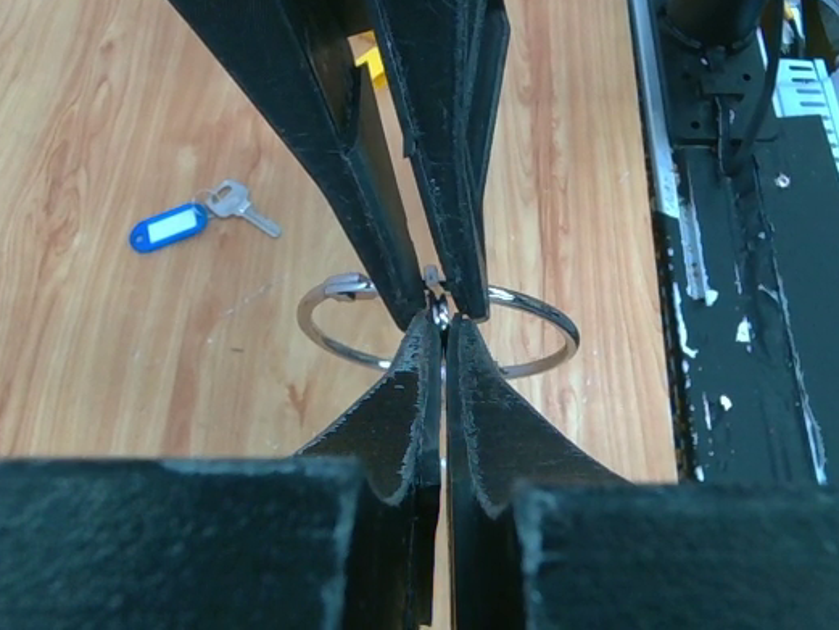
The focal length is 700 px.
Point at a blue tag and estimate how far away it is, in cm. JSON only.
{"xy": [181, 223], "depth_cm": 41.8}
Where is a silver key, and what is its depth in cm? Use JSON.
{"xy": [227, 203], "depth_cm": 42.9}
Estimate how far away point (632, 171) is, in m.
0.444
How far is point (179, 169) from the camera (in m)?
0.442
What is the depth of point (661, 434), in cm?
37.2
